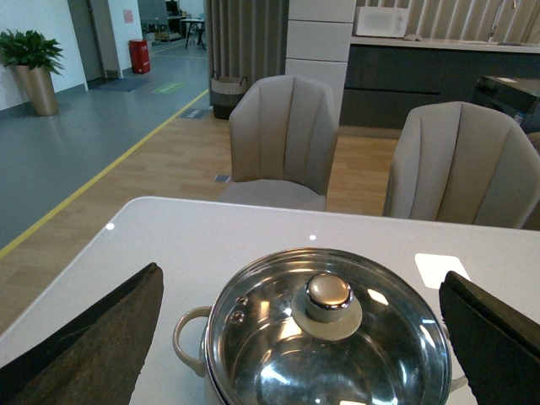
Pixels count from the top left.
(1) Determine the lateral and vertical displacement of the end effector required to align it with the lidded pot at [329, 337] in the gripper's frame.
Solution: Right by 0.050 m, then down by 0.202 m.
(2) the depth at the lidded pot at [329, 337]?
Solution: Around 0.325 m.
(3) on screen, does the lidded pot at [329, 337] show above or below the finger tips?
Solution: Below.
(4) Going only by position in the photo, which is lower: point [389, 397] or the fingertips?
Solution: Point [389, 397].
